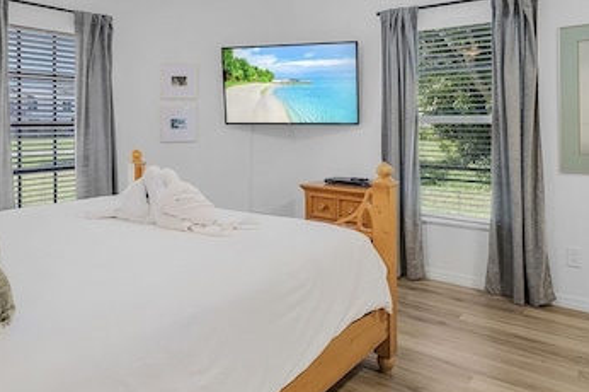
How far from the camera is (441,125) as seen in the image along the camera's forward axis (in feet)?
13.3

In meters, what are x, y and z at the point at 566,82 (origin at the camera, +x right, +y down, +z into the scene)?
(1.92, -0.82, 3.43)

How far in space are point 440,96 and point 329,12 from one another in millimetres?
1349

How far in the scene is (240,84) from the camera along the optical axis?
450 cm

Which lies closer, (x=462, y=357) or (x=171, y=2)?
(x=462, y=357)

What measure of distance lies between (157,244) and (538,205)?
2.75m

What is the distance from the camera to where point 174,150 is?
4.56 meters

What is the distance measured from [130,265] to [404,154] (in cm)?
280

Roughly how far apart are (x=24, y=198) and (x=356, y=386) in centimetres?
289

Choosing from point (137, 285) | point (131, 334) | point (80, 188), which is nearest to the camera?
point (131, 334)

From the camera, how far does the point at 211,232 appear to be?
231cm

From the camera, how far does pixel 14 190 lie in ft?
11.8

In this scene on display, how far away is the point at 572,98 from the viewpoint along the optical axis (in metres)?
3.42

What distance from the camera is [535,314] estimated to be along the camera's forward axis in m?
3.49

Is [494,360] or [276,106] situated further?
[276,106]

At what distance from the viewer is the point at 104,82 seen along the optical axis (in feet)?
13.1

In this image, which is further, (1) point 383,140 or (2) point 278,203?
(2) point 278,203

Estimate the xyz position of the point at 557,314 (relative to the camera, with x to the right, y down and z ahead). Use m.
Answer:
(1.78, 0.77, 3.51)

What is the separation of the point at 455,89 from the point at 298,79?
137 centimetres

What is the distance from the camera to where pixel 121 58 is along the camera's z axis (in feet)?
13.7

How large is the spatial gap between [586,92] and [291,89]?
7.57ft

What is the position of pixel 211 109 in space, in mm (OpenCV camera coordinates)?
(-830, -874, 4662)

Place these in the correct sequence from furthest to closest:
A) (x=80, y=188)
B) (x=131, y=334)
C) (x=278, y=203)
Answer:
(x=278, y=203)
(x=80, y=188)
(x=131, y=334)
